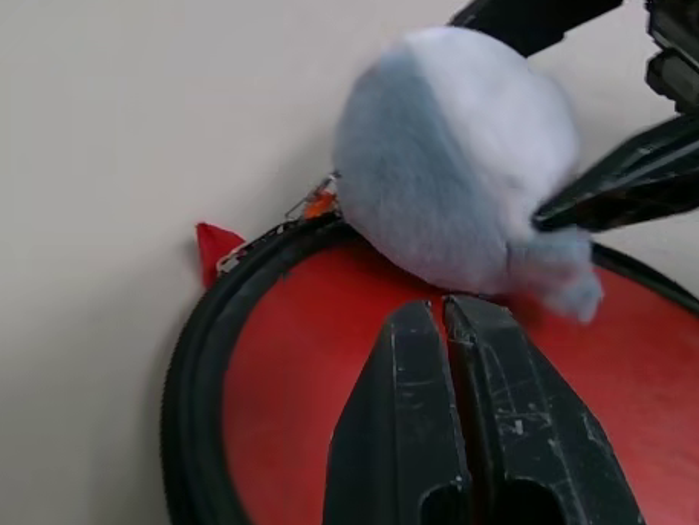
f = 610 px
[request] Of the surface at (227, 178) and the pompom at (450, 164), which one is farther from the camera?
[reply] surface at (227, 178)
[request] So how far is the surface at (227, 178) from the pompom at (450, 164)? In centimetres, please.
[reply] 10.9
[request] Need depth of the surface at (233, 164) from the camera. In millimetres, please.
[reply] 240
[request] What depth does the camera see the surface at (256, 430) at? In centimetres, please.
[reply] 14.9
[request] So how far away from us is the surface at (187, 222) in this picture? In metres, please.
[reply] 0.214
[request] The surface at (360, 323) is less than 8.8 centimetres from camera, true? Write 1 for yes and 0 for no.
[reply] 0
